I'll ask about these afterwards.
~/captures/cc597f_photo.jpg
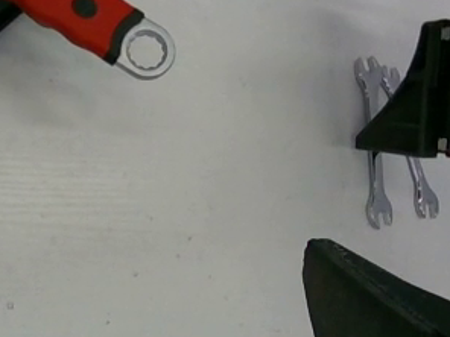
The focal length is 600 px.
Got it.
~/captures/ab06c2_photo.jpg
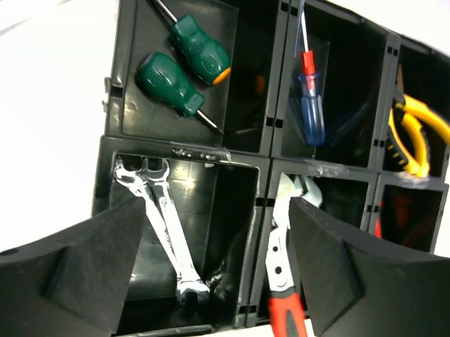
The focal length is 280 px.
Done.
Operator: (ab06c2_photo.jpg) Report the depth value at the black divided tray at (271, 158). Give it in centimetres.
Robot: 21.1 cm
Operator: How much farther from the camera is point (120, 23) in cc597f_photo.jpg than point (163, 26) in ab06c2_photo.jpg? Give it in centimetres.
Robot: 6.3 cm
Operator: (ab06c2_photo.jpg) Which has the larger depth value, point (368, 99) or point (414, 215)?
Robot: point (414, 215)
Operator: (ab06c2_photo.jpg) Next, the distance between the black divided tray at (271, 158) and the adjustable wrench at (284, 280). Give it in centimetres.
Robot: 12.8 cm
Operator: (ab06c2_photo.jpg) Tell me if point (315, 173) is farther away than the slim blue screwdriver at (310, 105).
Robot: no
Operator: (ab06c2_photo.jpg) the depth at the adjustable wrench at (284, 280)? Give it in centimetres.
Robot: 26.3 cm
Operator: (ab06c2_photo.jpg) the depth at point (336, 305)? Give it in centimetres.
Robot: 7.9 cm
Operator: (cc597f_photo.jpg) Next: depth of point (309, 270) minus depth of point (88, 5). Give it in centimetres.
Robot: -15.4 cm
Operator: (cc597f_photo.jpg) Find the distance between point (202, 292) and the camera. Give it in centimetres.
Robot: 41.4 cm
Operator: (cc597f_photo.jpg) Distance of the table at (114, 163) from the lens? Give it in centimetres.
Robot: 38.9 cm
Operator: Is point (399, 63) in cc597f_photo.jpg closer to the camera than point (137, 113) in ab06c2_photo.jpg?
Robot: no
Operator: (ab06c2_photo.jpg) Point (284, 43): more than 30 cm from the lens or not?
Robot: no
